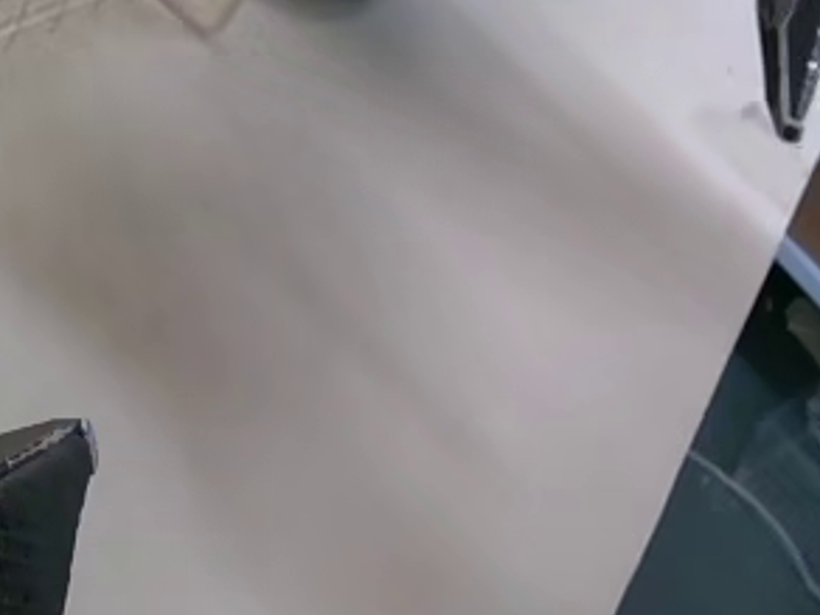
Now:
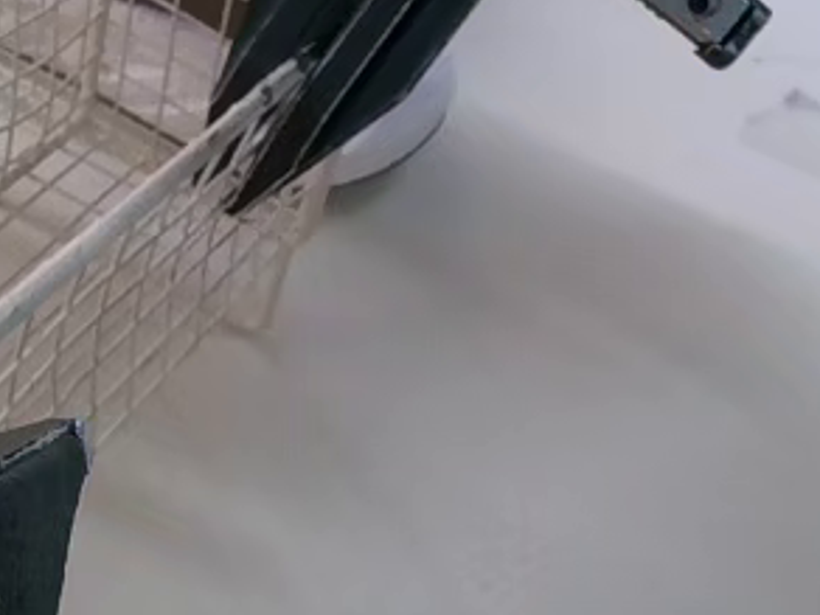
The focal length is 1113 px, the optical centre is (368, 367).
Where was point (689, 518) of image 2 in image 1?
[528, 390]
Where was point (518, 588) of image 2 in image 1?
[345, 376]
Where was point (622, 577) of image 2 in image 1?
[447, 408]
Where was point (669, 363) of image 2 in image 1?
[557, 263]
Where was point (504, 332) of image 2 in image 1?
[413, 172]
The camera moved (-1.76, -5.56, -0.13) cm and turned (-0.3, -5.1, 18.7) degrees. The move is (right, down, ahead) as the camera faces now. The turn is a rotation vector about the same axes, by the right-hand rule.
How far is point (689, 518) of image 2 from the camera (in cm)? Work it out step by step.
In image 1: (528, 390)
Lens distortion: small
Corrected for the turn = (528, 390) rotated by (0.3, 5.1, -18.7) degrees = (627, 315)
Parallax in y = 315 - 518 = -203 px
Pixels from centre = 315 - 367 = -52 px
Depth = (focal length * move down - pixels from centre * move ahead) / parallax = (1113 * (-5.56) - (-52) * (-0.13)) / (-203) = (-6188.28 - 6.76) / (-203) = -6195.04 / (-203) = 30.5 cm
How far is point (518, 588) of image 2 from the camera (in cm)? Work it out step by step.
In image 1: (345, 376)
Lens distortion: small
Corrected for the turn = (345, 376) rotated by (0.3, 5.1, -18.7) degrees = (446, 361)
Parallax in y = 361 - 588 = -227 px
Pixels from centre = 361 - 367 = -6 px
Depth = (focal length * move down - pixels from centre * move ahead) / parallax = (1113 * (-5.56) - (-6) * (-0.13)) / (-227) = (-6188.28 - 0.78) / (-227) = -6189.06 / (-227) = 27.3 cm
